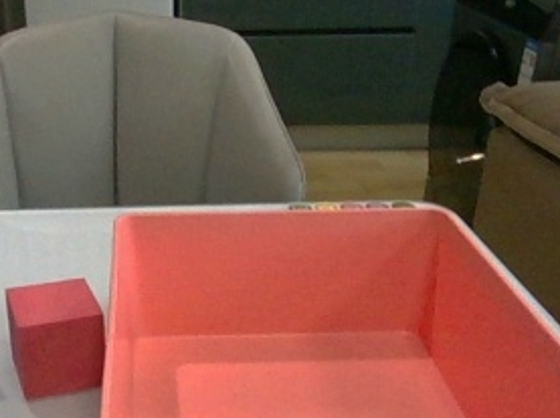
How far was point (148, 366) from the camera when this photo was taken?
58.2 cm

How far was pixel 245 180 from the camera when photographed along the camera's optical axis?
3.307 feet

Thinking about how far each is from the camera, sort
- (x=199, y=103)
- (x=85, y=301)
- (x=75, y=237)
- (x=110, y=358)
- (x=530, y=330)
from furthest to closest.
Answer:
(x=199, y=103)
(x=75, y=237)
(x=85, y=301)
(x=530, y=330)
(x=110, y=358)

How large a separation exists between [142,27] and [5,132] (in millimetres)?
227

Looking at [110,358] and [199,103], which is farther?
[199,103]

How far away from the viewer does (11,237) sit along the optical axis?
2.572 ft

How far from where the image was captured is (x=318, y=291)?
0.627 metres

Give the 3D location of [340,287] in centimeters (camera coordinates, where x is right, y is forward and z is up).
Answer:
(4.5, 63.0, -6.1)

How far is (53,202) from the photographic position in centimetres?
104.6

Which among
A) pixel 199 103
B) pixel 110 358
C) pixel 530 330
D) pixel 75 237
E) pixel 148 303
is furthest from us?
pixel 199 103

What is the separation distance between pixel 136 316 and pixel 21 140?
51.1cm

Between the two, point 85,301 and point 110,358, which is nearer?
point 110,358

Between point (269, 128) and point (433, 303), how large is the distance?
1.422 feet

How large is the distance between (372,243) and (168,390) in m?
0.188

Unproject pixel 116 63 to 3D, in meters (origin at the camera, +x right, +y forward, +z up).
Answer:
(-0.216, 1.075, 0.191)

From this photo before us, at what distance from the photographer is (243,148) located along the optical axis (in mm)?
1013

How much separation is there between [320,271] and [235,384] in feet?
0.365

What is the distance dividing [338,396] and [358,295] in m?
0.095

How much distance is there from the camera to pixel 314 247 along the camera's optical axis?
2.014 feet

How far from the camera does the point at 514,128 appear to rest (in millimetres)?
1703

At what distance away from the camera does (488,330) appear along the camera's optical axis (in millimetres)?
537

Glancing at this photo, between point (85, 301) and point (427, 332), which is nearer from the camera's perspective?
point (85, 301)

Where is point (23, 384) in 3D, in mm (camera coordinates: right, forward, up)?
(-176, 530, -120)
